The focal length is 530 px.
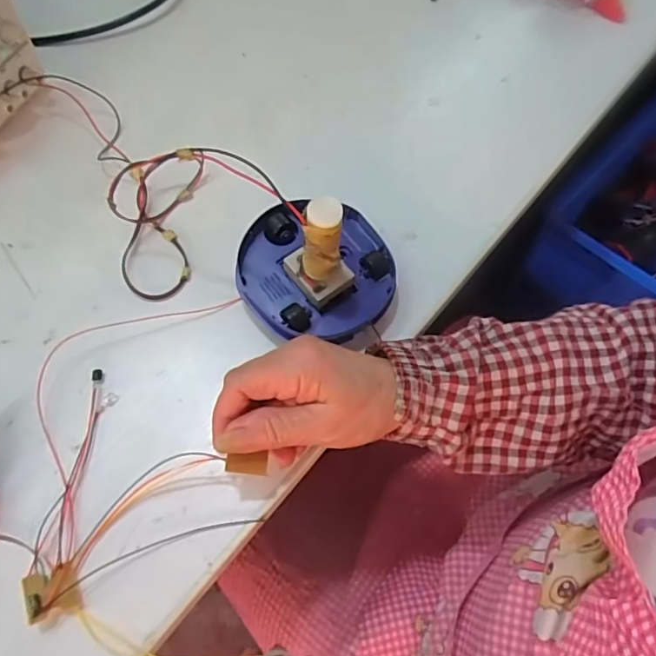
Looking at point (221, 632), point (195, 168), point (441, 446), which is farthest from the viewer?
point (221, 632)

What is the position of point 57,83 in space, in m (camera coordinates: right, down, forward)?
(-0.224, -0.203, 0.439)

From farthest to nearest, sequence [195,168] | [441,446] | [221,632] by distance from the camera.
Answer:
[221,632] → [195,168] → [441,446]

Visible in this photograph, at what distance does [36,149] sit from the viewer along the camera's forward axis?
45.4 cm

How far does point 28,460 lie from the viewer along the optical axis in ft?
1.12

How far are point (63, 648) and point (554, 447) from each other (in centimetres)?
30.6

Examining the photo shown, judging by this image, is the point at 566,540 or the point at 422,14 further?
the point at 422,14

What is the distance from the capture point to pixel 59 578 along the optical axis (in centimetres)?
30.5

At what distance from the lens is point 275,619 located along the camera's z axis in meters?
0.49

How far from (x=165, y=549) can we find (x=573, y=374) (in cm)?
26.7

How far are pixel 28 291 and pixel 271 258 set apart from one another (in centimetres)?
17.9

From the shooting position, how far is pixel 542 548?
0.36 metres

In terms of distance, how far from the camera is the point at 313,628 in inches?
18.38

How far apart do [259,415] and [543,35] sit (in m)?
0.49

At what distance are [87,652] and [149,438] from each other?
0.387 ft

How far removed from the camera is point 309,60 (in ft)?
1.63

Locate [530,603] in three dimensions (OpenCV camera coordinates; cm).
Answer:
(13.1, 17.7, 35.0)

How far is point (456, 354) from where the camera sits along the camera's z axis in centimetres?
32.3

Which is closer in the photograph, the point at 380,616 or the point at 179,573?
the point at 179,573

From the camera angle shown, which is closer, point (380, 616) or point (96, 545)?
point (96, 545)

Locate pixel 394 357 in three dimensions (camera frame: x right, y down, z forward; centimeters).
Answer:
(3.9, 1.7, 31.7)

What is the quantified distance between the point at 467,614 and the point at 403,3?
571 mm

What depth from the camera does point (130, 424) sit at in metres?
0.35
